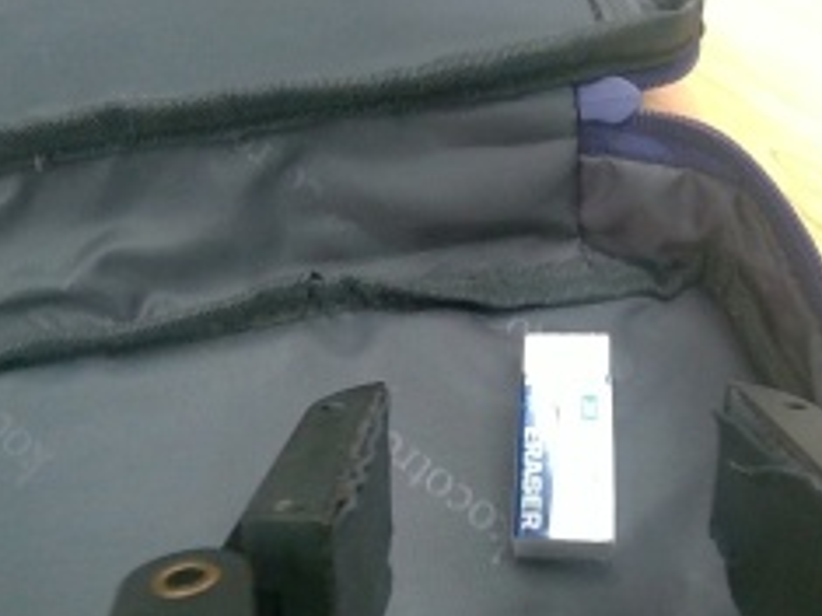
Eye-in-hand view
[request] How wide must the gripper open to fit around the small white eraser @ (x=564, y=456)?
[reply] 1.7 cm
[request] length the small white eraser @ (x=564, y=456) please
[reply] 4.4 cm
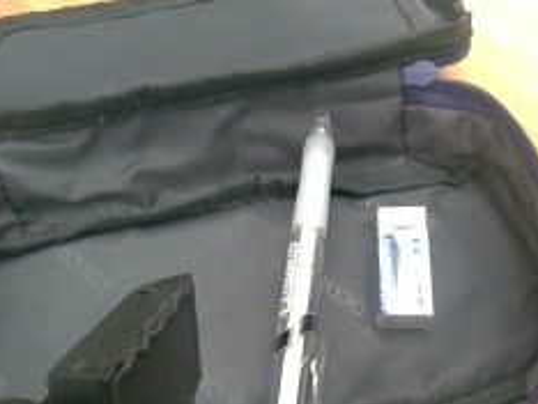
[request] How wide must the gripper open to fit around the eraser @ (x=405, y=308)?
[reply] 1.7 cm
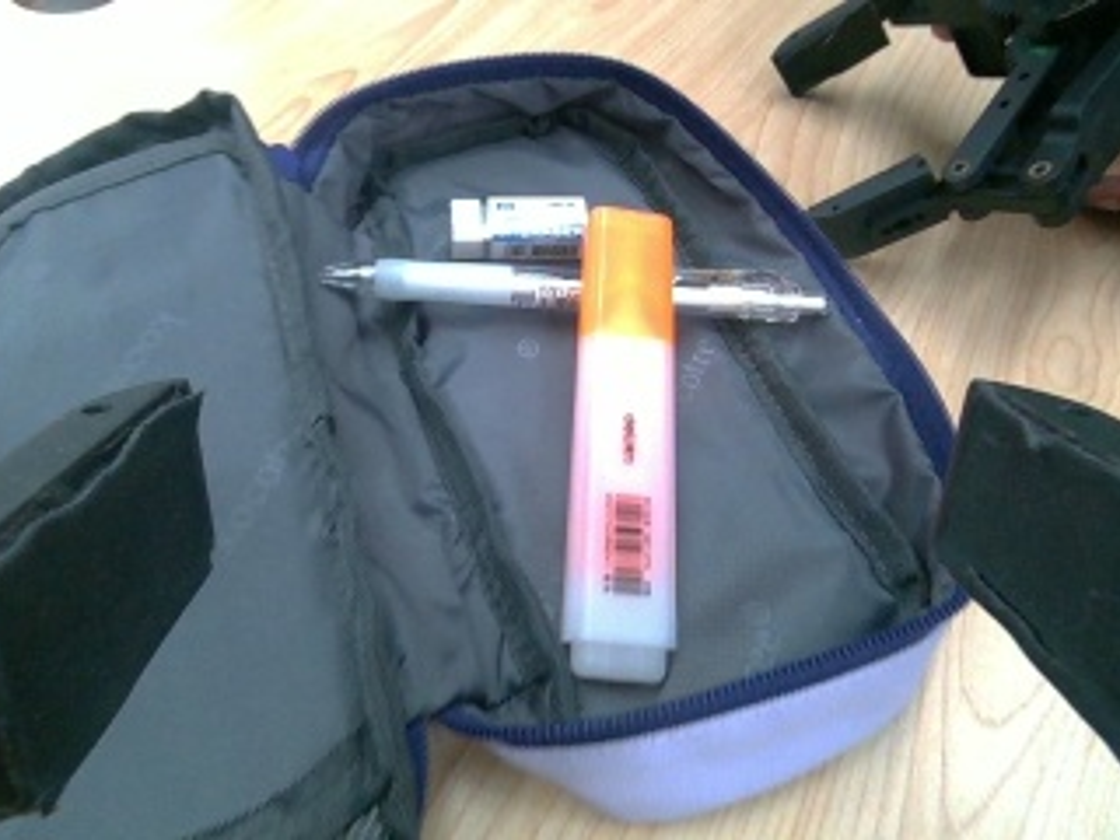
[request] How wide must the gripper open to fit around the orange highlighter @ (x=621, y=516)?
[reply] 2.3 cm
